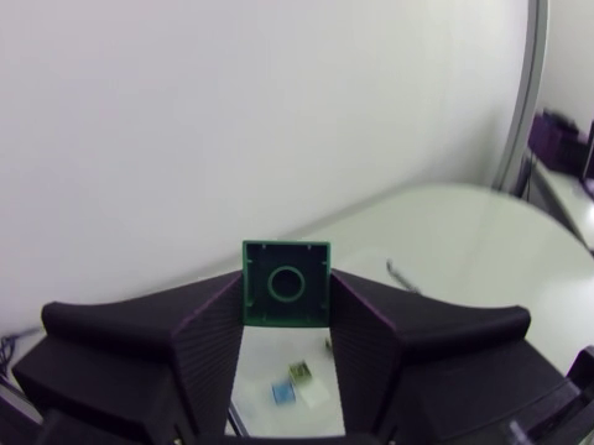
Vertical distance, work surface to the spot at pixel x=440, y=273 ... 0.0 cm
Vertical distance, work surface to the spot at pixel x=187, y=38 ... 47.2 cm
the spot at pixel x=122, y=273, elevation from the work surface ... 6.3 cm
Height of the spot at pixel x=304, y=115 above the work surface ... 28.9 cm
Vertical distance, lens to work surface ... 47.5 cm
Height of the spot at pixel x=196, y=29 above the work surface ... 48.4 cm
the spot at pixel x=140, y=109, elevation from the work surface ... 37.5 cm
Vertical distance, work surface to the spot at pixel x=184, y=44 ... 46.2 cm
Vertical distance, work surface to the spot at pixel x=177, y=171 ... 24.6 cm
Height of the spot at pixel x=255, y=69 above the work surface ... 39.8 cm
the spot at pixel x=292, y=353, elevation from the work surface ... 0.0 cm
